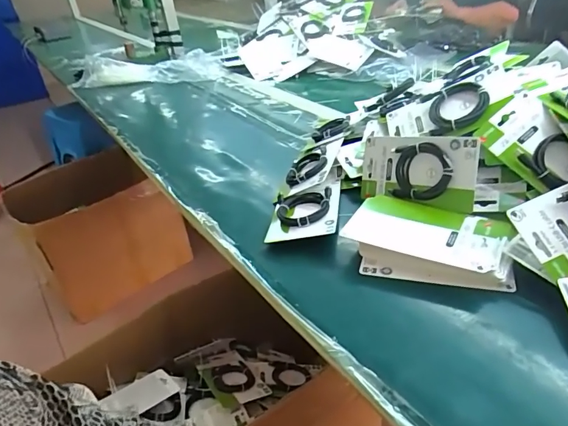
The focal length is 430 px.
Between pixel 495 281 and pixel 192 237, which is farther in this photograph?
pixel 192 237

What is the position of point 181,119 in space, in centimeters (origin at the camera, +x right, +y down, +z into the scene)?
(-28.9, -26.3, 122.5)

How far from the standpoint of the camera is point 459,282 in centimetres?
49.4

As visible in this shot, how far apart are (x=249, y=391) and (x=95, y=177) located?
111.6 cm

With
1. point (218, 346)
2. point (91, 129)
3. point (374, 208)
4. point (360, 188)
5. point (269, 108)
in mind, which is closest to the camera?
point (374, 208)

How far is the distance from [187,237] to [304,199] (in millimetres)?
1155

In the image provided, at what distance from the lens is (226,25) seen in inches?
88.07

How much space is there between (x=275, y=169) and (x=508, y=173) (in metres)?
0.575

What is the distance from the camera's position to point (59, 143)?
1759 mm

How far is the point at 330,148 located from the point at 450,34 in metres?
1.013

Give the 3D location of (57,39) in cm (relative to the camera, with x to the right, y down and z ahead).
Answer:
(-100.3, -76.9, 195.8)

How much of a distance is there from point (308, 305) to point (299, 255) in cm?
8.7

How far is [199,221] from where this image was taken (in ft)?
2.226

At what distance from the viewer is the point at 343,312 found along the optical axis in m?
0.495

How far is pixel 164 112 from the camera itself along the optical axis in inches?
47.54

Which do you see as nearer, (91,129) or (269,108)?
(269,108)

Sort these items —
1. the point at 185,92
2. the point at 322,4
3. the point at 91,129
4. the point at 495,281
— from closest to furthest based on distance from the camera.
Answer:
1. the point at 495,281
2. the point at 185,92
3. the point at 322,4
4. the point at 91,129

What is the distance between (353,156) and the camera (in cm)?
74.6

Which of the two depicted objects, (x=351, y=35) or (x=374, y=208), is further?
(x=351, y=35)

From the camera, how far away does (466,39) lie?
4.883 feet

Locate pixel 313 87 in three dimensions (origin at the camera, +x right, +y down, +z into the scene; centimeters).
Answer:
(9.3, -39.3, 134.5)

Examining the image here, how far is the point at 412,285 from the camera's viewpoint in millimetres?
514

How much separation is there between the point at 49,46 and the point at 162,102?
109.0 centimetres
